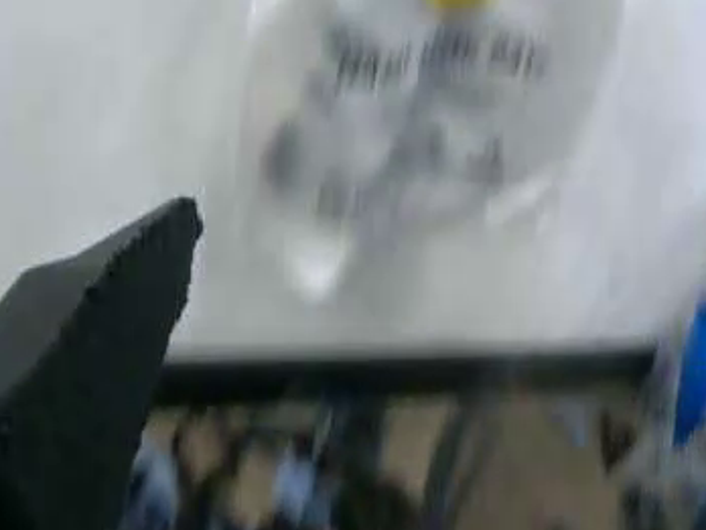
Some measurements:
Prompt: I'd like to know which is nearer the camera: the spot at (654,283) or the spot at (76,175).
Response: The spot at (76,175).

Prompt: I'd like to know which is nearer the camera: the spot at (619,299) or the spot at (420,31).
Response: The spot at (420,31).

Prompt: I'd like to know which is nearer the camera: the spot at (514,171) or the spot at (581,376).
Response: The spot at (514,171).

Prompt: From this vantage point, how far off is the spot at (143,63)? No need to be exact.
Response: 44 centimeters.

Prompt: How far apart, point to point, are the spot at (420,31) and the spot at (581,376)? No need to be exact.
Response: 46 centimeters.

